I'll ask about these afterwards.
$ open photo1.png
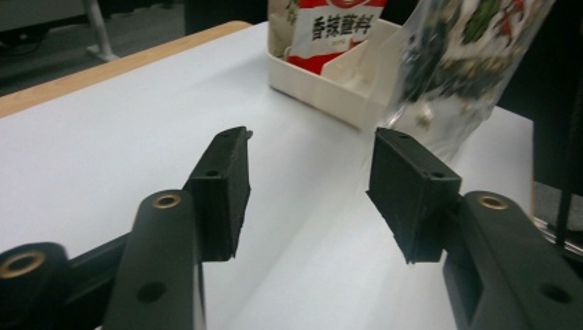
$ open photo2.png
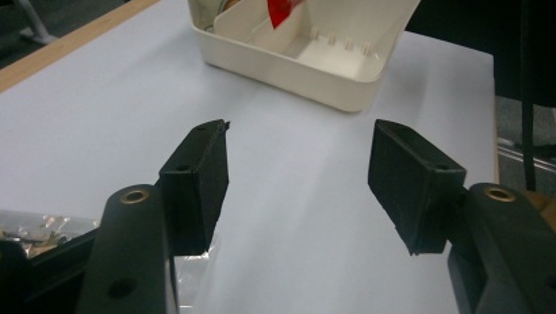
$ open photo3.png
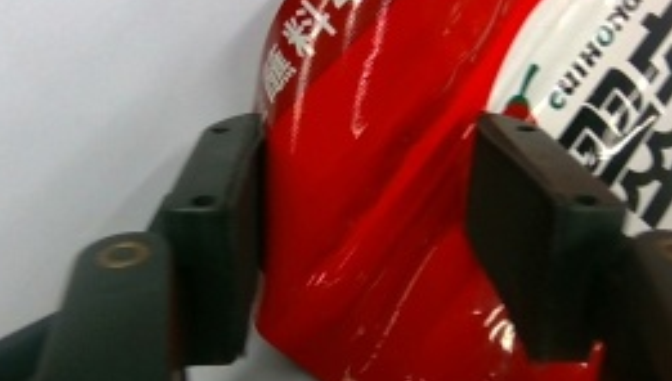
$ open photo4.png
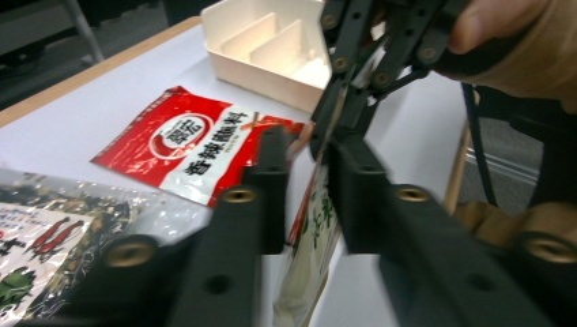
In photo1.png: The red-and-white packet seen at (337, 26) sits 14.7 inches from the camera.
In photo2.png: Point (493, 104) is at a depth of 13.8 inches.
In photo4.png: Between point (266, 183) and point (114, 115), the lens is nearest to point (266, 183).
